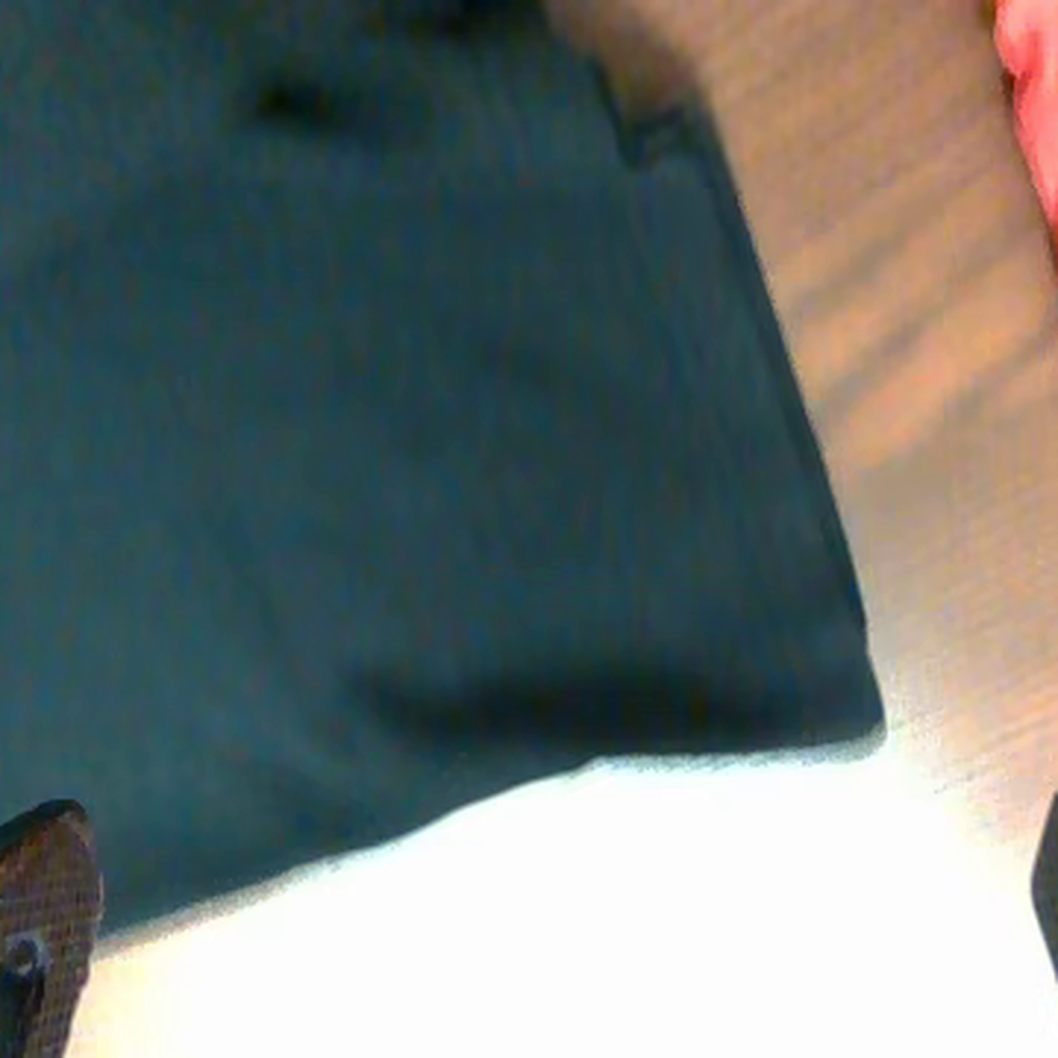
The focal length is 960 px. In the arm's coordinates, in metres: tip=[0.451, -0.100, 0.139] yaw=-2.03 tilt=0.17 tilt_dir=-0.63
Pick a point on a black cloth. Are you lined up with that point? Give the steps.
Black cloth: at (230, 483)
Going straight down, the gripper lands at: (544, 510)
Offset right in the picture ≈ -0.078 m
Offset up in the picture ≈ 0.006 m
Picture right, in the arm's axes = (cos(yaw), sin(yaw)) = (cos(-2.03), sin(-2.03)) = (-0.443, -0.896)
Picture up, in the arm's axes = (-sin(yaw), cos(yaw)) = (0.896, -0.443)
Move = offset right · picture right + offset up · picture up = -0.078 · (-0.443, -0.896) + 0.006 · (0.896, -0.443) = (0.040, 0.067) m
Target = tip + move = (0.451, -0.100) + (0.040, 0.067) = (0.491, -0.033) m
Distance to move = √(0.040² + 0.067²) = 0.078 m
Lined up (within 0.02 m)? 0.078 ≥ 0.02, so no
